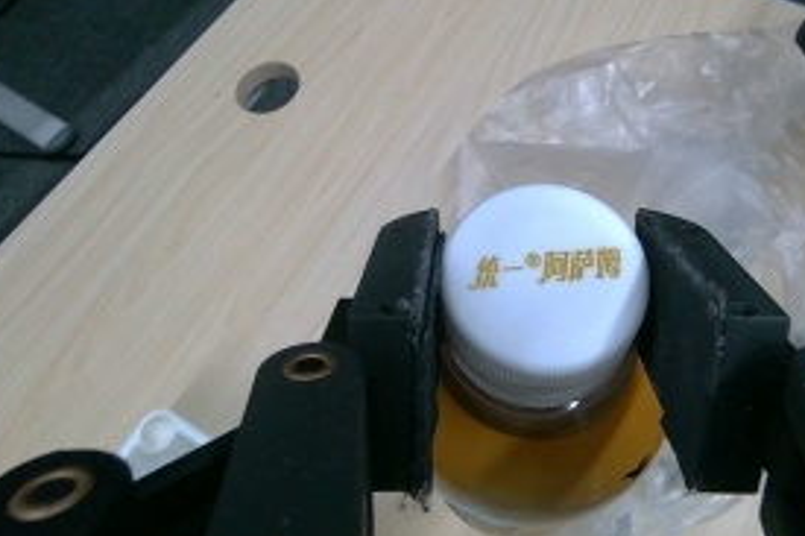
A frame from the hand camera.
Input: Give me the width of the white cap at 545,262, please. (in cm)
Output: 2.7
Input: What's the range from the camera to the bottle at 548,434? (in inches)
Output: 3.6
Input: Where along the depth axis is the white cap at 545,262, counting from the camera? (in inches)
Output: 3.4
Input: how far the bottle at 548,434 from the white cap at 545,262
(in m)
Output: 0.026
